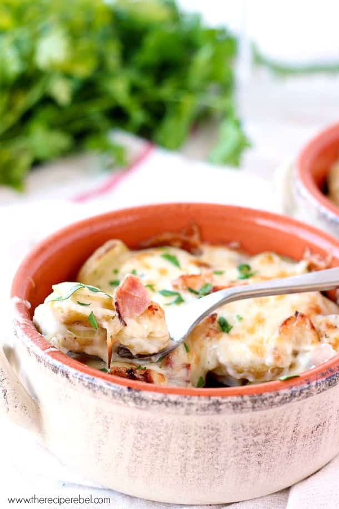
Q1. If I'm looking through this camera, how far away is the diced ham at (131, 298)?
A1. Looks like 416 millimetres.

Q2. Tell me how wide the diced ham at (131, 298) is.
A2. Approximately 14 millimetres.

